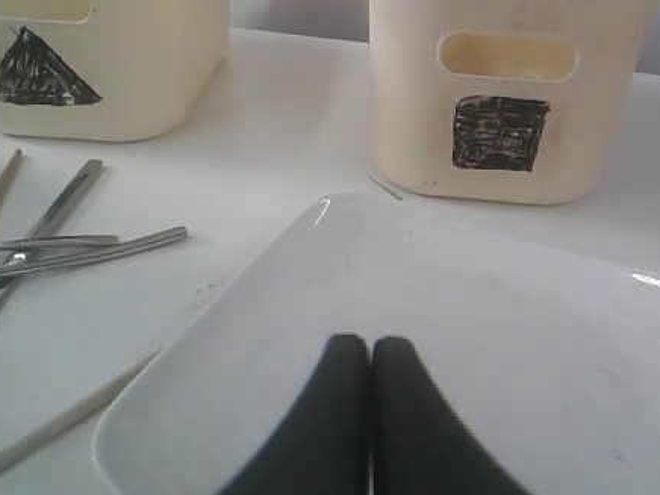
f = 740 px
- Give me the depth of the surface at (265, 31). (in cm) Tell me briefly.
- Roughly 83.7 cm.
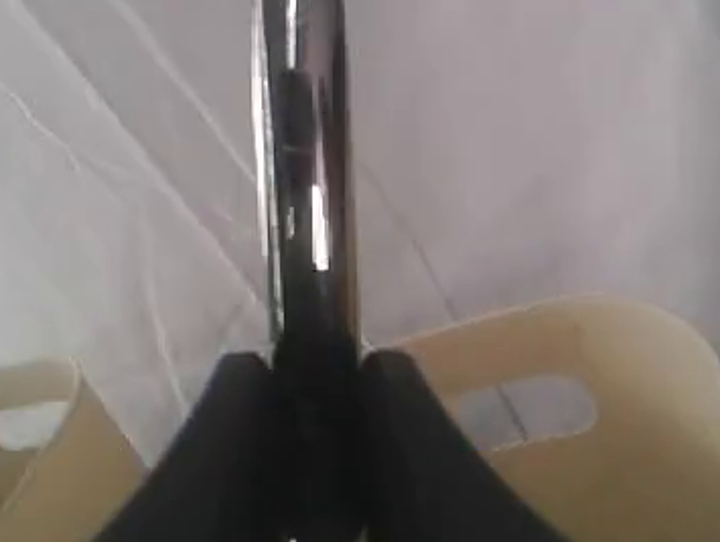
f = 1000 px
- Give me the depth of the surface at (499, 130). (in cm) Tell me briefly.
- Roughly 41.9 cm.
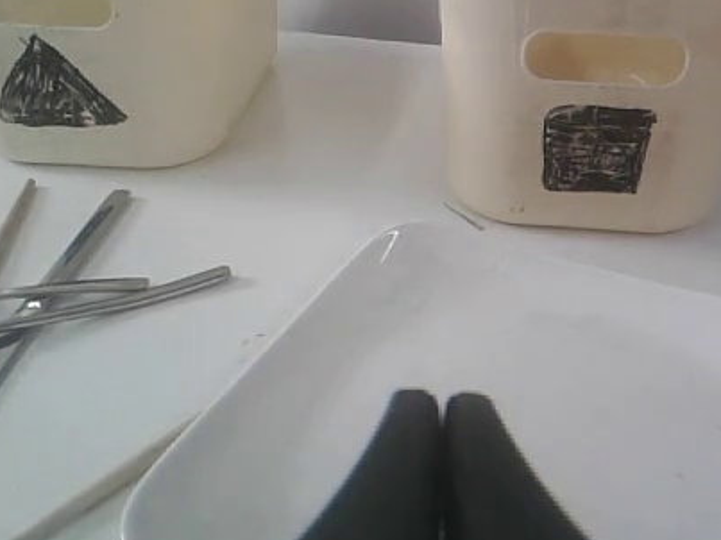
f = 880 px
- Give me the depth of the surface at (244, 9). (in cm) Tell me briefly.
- Roughly 60.4 cm.
